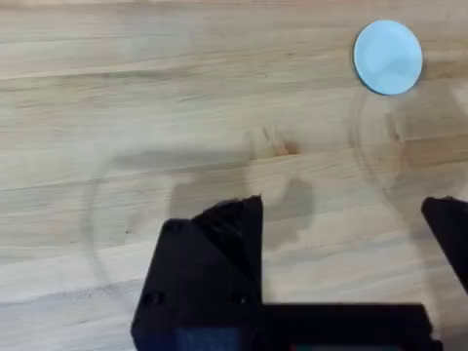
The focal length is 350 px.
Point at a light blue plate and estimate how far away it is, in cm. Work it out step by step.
Pixel: (387, 48)
Edge pixels: (388, 20), (388, 94)
Size in pixels = 94 − 20 = 74 px
Real size ≈ 11.2 cm
Distance from the camera = focal length × real size / size in pixels = 350 × 11.2 / 74 = 53.0 cm
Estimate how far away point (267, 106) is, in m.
0.513
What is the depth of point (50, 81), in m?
0.456
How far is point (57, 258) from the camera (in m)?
0.454
